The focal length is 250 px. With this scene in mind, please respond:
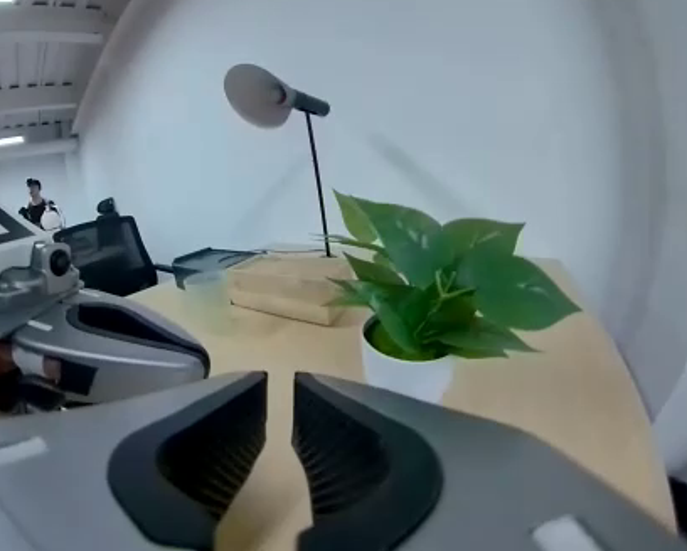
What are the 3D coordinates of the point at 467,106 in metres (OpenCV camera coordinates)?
(0.340, -0.419, 0.572)

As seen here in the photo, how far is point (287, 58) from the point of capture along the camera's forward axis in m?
0.70

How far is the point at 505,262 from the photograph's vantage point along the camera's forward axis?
17.8 centimetres

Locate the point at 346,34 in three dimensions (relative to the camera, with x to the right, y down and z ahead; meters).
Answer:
(0.049, -0.733, 0.602)

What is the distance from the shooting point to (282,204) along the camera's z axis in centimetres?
94.3

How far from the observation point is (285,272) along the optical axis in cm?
43.2

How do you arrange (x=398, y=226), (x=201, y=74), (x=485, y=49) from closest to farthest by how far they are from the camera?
(x=398, y=226) → (x=485, y=49) → (x=201, y=74)

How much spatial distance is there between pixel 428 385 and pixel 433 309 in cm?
7.0

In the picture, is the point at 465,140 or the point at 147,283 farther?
the point at 147,283

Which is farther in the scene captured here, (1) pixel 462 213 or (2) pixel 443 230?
(1) pixel 462 213

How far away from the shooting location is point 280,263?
0.48m

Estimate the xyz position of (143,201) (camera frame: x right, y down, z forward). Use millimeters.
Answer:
(-1498, -557, 1497)

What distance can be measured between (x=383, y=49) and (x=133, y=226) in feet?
4.79

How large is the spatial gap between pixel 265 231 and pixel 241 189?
225 millimetres

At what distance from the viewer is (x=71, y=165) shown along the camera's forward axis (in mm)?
2255

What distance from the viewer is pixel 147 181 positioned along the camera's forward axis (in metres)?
1.39

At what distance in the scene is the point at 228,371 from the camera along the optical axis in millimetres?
306

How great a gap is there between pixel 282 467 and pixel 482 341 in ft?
0.64

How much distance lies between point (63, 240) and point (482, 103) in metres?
1.72

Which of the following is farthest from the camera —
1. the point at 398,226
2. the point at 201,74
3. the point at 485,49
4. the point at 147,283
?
the point at 147,283

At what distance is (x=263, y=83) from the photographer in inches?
16.15

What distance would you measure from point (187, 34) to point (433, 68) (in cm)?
124.8
